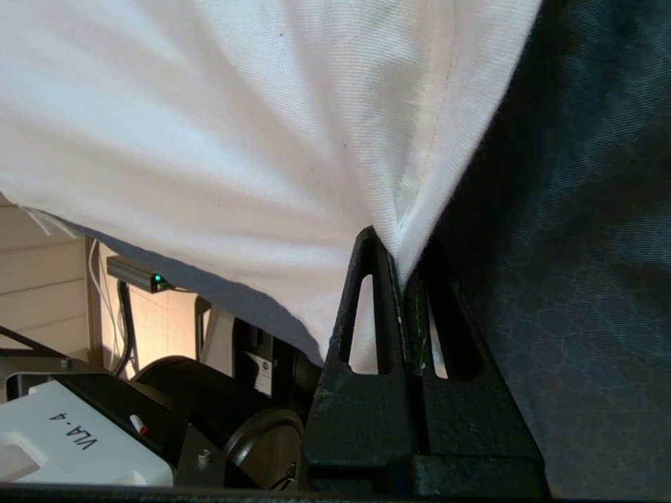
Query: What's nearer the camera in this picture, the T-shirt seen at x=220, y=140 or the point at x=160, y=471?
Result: the T-shirt seen at x=220, y=140
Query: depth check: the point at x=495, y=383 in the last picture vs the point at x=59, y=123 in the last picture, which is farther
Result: the point at x=59, y=123 in the last picture
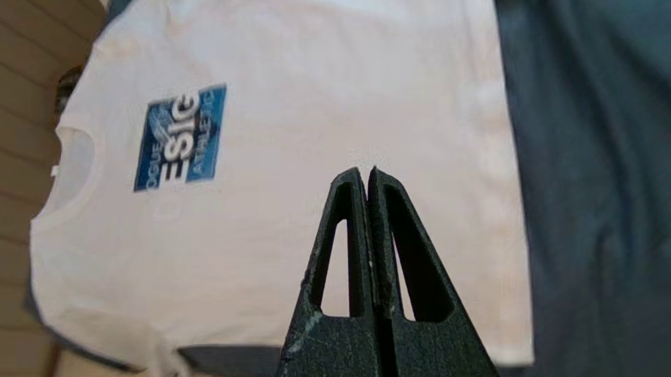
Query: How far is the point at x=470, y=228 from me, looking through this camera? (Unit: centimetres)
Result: 40.5 cm
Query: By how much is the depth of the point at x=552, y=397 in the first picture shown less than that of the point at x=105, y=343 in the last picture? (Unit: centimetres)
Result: 48.7 cm
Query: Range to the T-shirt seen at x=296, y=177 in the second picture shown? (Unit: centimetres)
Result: 49.9 cm
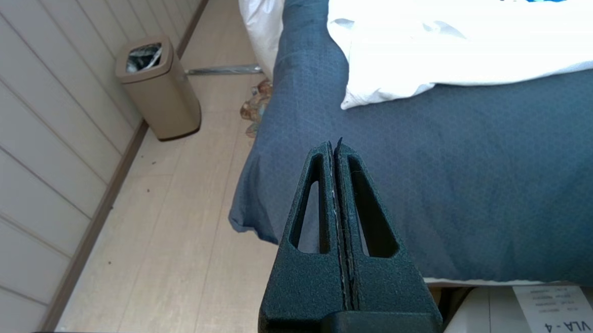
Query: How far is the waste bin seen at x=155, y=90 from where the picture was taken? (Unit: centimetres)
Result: 124.5 cm
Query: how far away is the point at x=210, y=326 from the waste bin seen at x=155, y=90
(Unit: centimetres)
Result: 85.4 cm
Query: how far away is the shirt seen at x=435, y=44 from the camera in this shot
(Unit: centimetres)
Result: 38.3 cm
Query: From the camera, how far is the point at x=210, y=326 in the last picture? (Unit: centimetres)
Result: 100.9 cm
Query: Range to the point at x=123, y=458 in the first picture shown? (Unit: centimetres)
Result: 34.1 cm
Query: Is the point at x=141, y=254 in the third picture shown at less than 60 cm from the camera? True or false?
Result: false
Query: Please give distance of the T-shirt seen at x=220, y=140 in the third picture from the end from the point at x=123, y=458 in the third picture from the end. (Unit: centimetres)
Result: 29.0 cm
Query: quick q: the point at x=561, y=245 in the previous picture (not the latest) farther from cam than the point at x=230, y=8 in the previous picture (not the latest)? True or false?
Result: false
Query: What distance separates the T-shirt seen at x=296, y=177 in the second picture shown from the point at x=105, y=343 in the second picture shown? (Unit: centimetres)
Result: 38.6 cm
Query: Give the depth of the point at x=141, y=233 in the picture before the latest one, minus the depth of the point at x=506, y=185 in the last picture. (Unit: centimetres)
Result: 21.2 cm
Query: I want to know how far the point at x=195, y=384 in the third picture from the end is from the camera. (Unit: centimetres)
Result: 47.3 cm
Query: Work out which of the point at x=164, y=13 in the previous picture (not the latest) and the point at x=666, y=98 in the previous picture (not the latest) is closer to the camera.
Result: the point at x=666, y=98 in the previous picture (not the latest)
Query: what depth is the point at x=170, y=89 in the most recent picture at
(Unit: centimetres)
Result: 125.1 cm
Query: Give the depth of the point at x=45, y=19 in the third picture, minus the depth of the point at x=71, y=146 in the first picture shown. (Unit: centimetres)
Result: 79.0 cm
